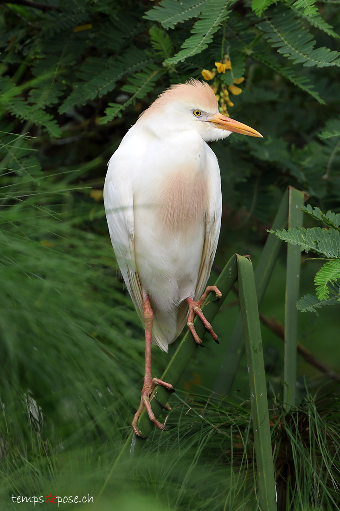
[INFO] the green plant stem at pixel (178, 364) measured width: 17 millimeters
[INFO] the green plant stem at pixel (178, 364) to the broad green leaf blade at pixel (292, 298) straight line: 187 millimeters
